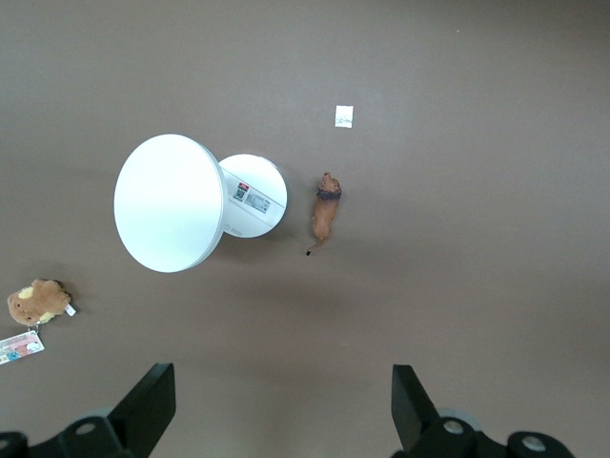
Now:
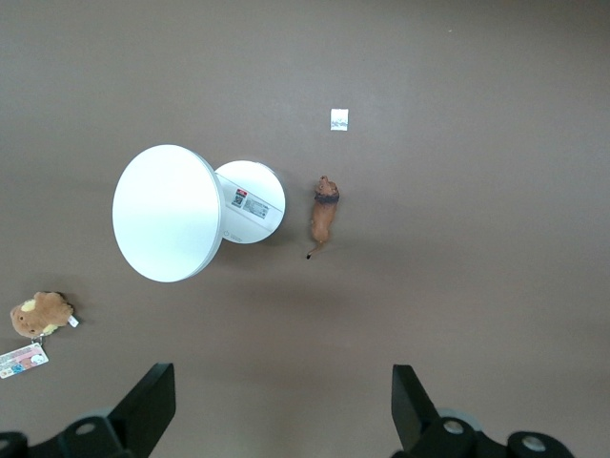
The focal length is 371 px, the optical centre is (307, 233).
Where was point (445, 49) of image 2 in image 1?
[452, 49]
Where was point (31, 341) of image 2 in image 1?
[28, 328]
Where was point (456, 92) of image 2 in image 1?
[461, 92]
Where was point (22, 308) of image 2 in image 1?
[19, 295]
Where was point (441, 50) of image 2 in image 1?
[449, 50]
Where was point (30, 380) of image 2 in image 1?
[25, 368]
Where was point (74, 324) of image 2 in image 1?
[71, 313]
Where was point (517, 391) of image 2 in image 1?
[512, 394]
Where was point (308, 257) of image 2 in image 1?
[308, 253]
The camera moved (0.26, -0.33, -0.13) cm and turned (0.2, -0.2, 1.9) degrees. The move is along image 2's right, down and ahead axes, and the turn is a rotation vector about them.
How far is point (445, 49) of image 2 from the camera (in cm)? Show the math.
In image 1: (452, 49)
Lens distortion: small
Without the rotation = (452, 49) rotated by (-0.2, 0.2, -1.9) degrees = (447, 46)
Parallax in y = 46 − 49 = -3 px, too small to triangulate
Depth ≈ 51.0 cm
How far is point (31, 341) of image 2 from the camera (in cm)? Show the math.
In image 1: (28, 328)
Lens distortion: small
Without the rotation = (28, 328) rotated by (-0.2, 0.2, -1.9) degrees = (33, 338)
Parallax in y = 338 − 341 = -3 px, too small to triangulate
Depth ≈ 59.5 cm
